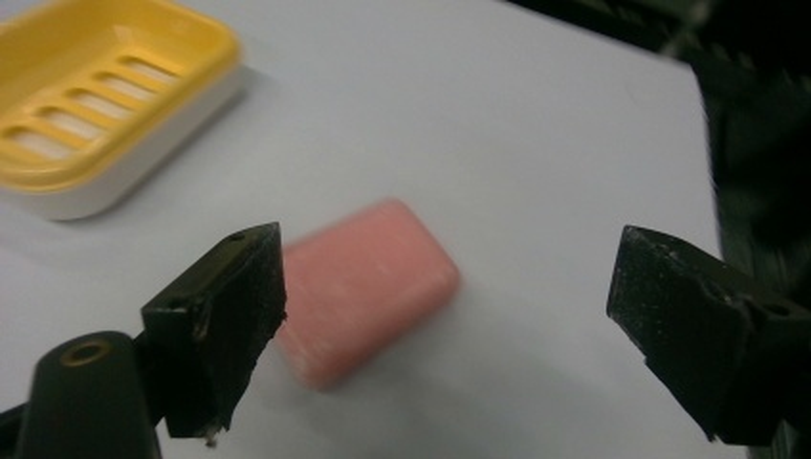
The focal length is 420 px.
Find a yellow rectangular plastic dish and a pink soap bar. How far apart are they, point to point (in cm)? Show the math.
Yellow rectangular plastic dish: pixel (119, 67), depth ≈ 22.6 cm
Pink soap bar: pixel (370, 270), depth ≈ 16.5 cm
Gap in the image plane ≈ 17.7 cm
Depth gap = 22.6 - 16.5 = 6.1 cm
Straight-line distance = √(gap in the image plane² + depth gap²) = √(17.7² + 6.1²) = 18.7 cm
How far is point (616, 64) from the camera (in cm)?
35.4
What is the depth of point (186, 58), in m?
0.236
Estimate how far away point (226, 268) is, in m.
0.071
